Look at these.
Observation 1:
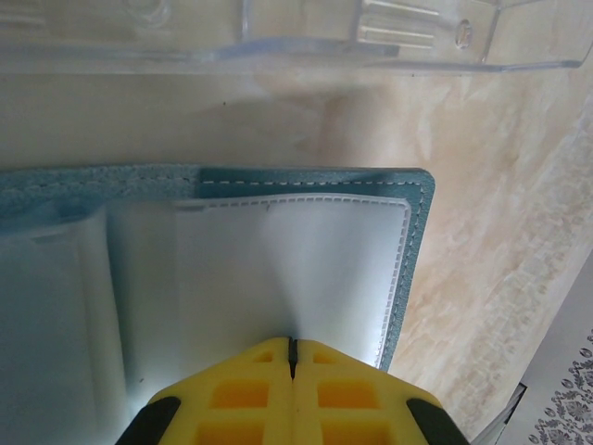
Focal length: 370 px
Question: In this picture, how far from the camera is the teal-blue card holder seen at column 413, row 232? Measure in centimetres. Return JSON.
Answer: {"estimate_cm": 11.1}

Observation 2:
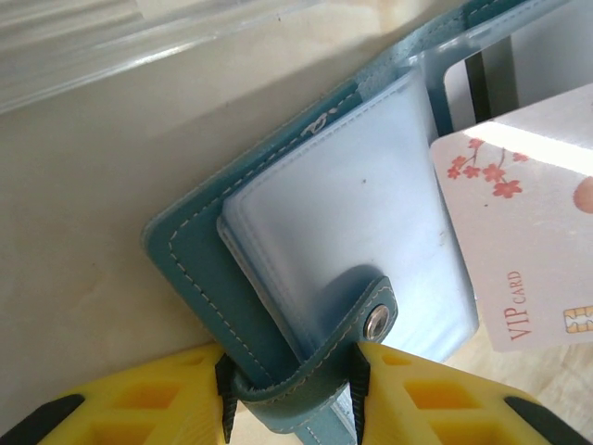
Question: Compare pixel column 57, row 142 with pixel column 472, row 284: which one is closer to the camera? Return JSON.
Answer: {"estimate": "pixel column 57, row 142"}

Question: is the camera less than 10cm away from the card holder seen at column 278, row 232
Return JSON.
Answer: {"estimate": true}

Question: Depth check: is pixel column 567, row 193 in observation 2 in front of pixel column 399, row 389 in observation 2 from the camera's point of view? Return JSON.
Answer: {"estimate": false}

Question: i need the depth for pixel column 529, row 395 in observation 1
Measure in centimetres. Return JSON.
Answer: {"estimate_cm": 58.3}

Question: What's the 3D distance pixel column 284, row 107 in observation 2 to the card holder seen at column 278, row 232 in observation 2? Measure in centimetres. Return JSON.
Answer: {"estimate_cm": 2.9}

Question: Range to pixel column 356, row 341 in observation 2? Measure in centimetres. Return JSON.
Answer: {"estimate_cm": 8.7}

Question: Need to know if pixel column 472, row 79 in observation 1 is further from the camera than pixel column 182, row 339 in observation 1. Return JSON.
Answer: {"estimate": true}

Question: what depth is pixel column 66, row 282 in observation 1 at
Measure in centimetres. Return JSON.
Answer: {"estimate_cm": 6.1}

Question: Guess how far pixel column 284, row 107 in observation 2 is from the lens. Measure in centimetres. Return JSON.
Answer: {"estimate_cm": 8.2}

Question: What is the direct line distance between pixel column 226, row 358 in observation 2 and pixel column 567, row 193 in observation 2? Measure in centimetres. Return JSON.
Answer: {"estimate_cm": 9.5}

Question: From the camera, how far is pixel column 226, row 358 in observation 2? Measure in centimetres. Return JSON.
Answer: {"estimate_cm": 8.2}

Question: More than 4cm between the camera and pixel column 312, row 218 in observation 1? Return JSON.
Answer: {"estimate": true}

